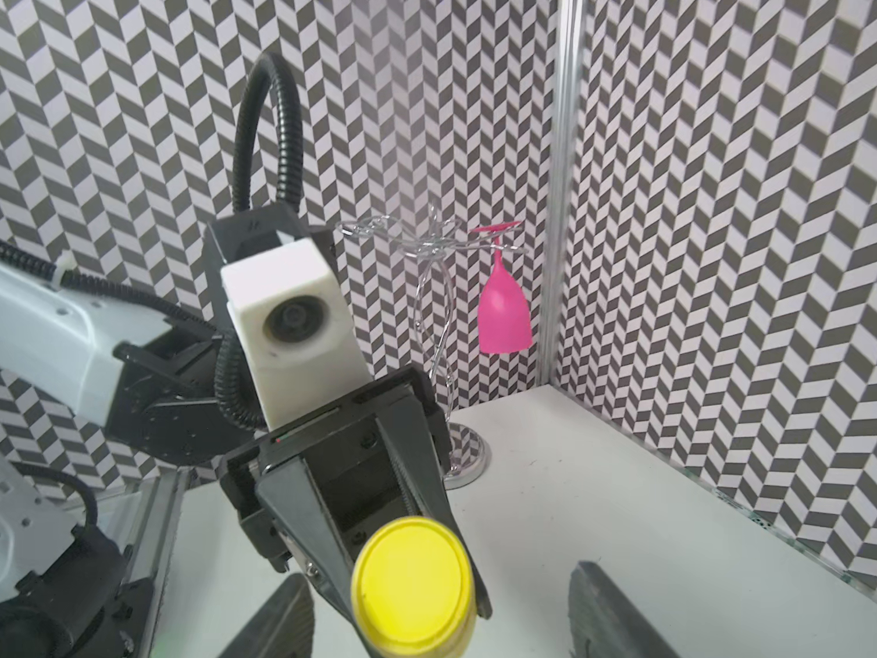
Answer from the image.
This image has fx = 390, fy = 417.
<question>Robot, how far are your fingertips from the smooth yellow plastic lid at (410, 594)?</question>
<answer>13 millimetres</answer>
